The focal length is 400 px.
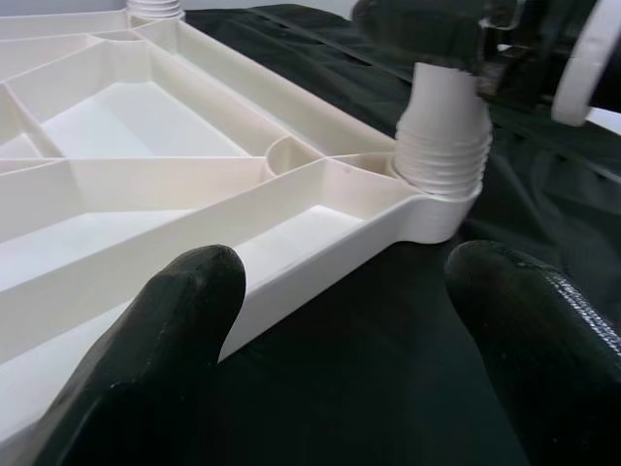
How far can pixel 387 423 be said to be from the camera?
146 millimetres

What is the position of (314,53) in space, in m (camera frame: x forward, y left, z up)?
(0.473, -0.001, 0.215)

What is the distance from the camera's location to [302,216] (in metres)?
0.220

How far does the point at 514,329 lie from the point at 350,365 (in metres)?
0.102

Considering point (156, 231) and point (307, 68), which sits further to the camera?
point (307, 68)

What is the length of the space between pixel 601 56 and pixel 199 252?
12.6cm

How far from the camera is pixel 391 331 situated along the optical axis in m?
0.179

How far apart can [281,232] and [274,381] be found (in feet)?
0.257

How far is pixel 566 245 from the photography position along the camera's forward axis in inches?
9.62

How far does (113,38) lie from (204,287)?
339 millimetres

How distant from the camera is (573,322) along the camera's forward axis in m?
0.063

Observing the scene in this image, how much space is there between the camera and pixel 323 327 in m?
0.179

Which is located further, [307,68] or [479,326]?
[307,68]

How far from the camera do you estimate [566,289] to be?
0.225 ft

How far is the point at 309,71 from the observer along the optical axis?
427 mm

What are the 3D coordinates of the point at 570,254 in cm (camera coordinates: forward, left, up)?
(23.8, -15.4, -1.3)

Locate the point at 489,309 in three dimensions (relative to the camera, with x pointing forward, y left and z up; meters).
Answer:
(0.081, -0.036, -0.016)

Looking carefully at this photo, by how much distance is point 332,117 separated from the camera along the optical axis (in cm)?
26.9

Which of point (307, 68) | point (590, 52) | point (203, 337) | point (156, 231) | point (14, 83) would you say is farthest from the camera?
point (307, 68)

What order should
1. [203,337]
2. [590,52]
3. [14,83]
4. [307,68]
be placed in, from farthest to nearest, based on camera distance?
[307,68] > [14,83] > [590,52] > [203,337]

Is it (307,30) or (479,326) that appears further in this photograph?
(307,30)

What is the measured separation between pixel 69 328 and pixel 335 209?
5.49 inches
